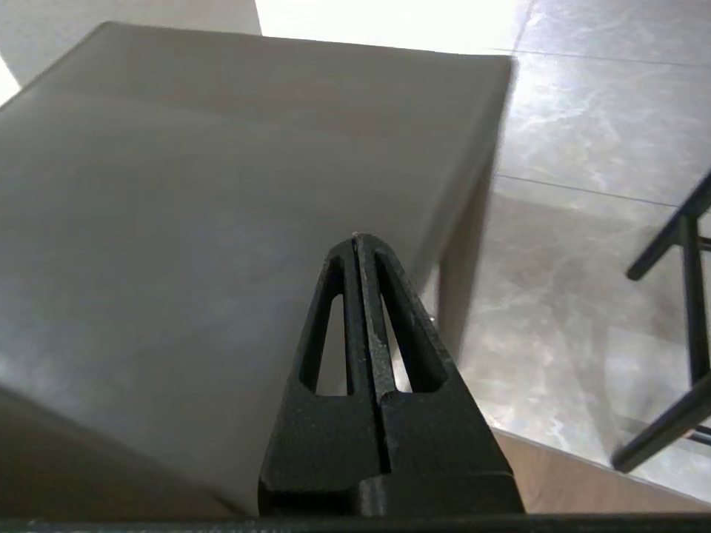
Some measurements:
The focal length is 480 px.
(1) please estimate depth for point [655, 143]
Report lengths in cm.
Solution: About 119.2 cm.
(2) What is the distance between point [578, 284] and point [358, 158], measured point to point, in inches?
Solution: Close to 30.5 in.
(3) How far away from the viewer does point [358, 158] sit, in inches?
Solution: It's 11.6 in away.
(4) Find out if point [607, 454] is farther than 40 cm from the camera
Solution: yep
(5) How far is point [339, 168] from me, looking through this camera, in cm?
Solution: Around 29.0 cm.
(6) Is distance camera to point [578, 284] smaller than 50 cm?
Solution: nope
